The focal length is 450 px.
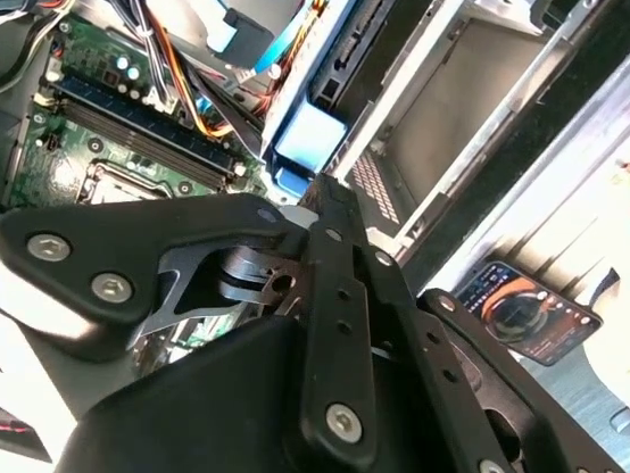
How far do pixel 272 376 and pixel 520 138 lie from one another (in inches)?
6.28

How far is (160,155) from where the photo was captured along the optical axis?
0.342m

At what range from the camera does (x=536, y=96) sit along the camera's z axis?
18.2 centimetres

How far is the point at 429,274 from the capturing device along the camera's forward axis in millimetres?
222

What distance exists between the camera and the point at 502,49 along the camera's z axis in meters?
0.247

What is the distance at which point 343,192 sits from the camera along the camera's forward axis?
0.154 meters

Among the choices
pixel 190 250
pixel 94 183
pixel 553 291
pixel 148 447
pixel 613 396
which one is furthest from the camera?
pixel 613 396

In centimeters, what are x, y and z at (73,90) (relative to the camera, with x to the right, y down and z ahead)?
(-16.2, -9.8, 29.3)

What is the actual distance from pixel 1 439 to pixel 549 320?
480 mm

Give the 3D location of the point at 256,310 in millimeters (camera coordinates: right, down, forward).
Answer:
(-15, 19, 114)

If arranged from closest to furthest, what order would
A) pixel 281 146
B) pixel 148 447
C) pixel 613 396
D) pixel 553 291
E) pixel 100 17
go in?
pixel 148 447 < pixel 281 146 < pixel 100 17 < pixel 553 291 < pixel 613 396

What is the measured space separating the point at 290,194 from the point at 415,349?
0.443 feet

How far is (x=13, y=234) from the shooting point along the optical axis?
6.9 cm

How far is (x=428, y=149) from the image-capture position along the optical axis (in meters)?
0.289

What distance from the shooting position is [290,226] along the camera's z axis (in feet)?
0.384

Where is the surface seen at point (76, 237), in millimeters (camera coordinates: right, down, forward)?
(-41, 0, 76)

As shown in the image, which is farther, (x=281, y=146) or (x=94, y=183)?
(x=94, y=183)

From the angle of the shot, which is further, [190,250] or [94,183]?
[94,183]

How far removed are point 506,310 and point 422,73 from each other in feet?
0.827

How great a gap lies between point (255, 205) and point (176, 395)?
0.061m

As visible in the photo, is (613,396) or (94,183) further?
(613,396)

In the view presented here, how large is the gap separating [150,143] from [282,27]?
0.130 meters

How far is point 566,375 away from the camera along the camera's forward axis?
66.93 inches
